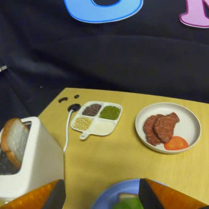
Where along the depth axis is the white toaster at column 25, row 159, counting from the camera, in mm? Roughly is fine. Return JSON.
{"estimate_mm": 225}
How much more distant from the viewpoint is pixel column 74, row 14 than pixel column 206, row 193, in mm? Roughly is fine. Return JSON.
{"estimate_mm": 253}
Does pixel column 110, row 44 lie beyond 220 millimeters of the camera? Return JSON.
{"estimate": true}
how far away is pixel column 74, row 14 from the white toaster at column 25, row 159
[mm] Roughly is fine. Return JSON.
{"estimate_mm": 585}
